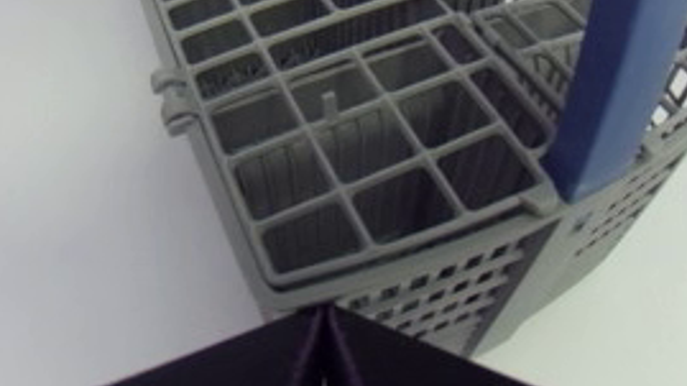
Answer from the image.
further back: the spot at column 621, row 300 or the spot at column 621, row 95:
the spot at column 621, row 300
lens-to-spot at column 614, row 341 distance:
0.218 metres
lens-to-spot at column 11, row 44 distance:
0.324 metres
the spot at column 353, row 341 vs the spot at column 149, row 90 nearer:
the spot at column 353, row 341
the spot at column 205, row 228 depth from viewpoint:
0.250 metres
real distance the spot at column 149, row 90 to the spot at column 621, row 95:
0.250 metres
